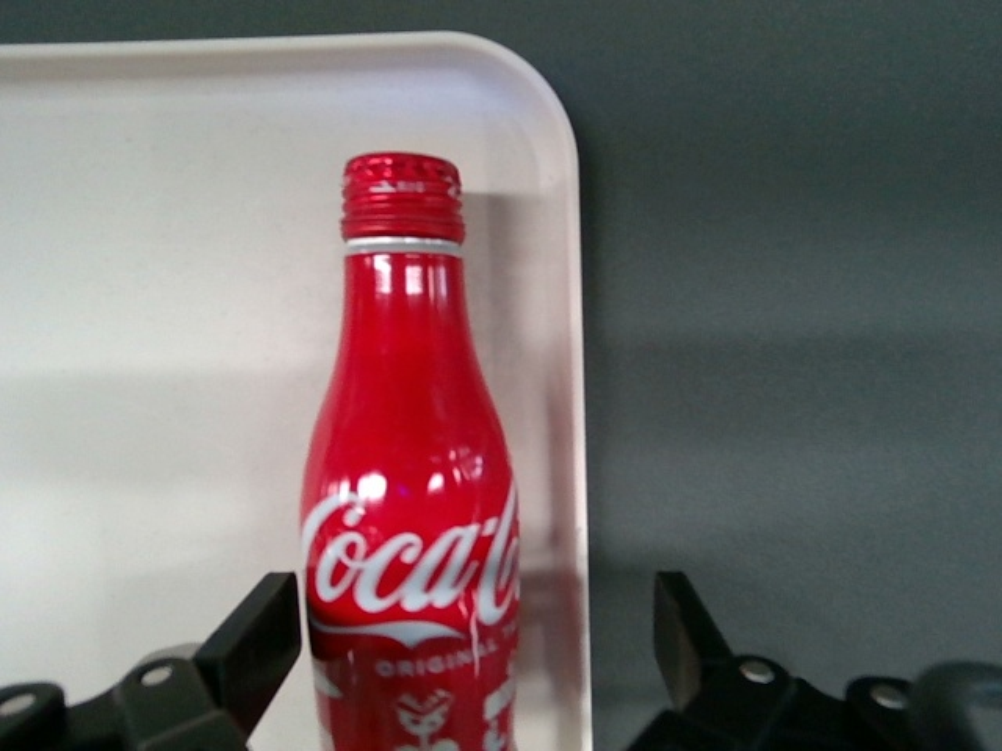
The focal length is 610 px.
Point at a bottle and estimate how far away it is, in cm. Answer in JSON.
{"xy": [409, 515], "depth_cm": 12.6}
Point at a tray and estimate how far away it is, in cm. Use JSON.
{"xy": [173, 168], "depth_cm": 17.0}
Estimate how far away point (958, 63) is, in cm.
17.3
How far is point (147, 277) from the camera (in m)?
0.172
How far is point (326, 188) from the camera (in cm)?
17.1
